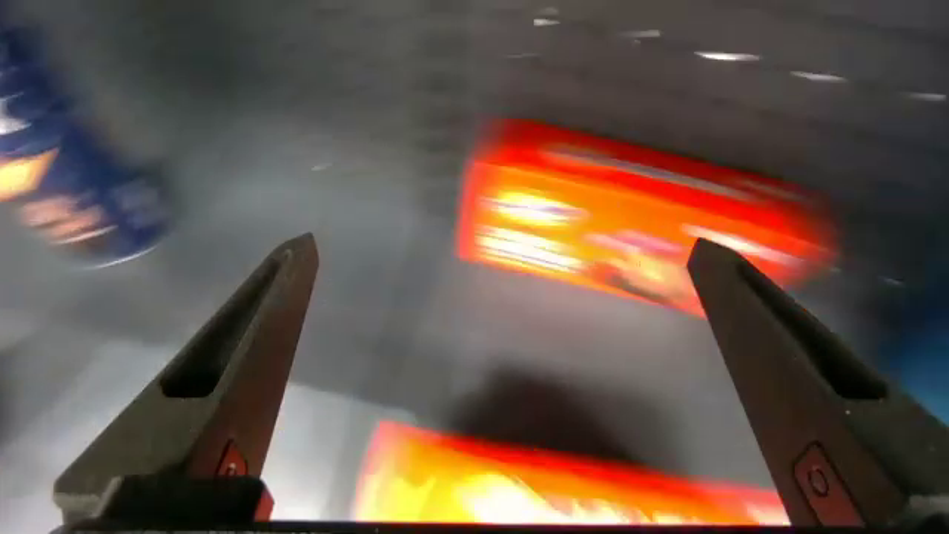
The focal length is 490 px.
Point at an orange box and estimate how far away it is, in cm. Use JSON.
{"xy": [590, 208], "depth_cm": 32.6}
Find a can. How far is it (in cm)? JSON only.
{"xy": [86, 202], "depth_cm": 29.8}
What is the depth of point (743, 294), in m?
0.100
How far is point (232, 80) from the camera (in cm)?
34.0
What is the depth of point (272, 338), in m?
0.093
